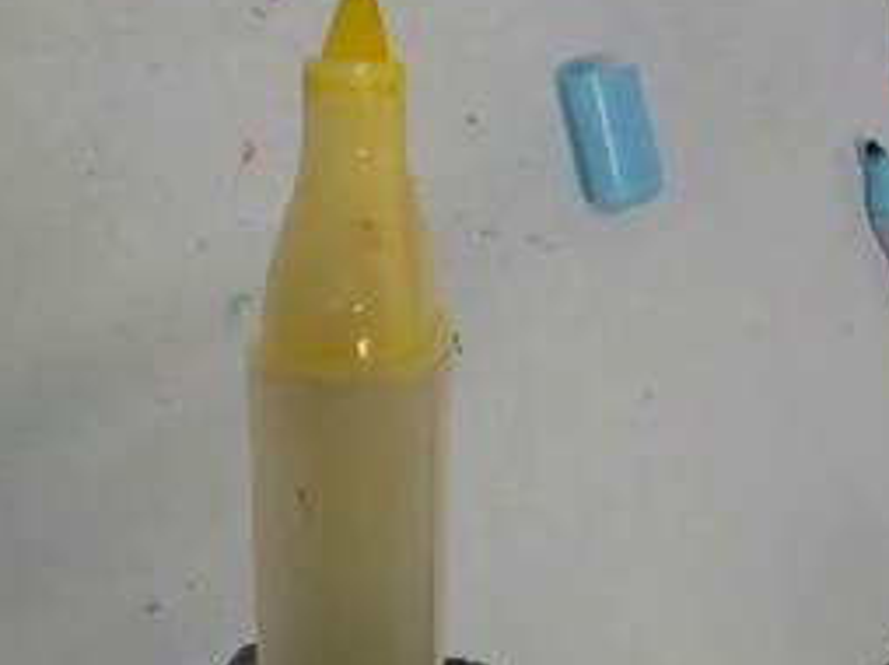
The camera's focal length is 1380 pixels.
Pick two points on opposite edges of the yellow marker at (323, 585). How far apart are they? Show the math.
True size ~ 1.4 cm
Edge pixels: (256, 584), (437, 588)
Size in the image = sqrt((437 - 256)**2 + (588 - 584)**2) = 181 px
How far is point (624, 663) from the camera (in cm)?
42.8
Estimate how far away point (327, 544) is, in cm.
10.2
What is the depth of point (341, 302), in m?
0.096
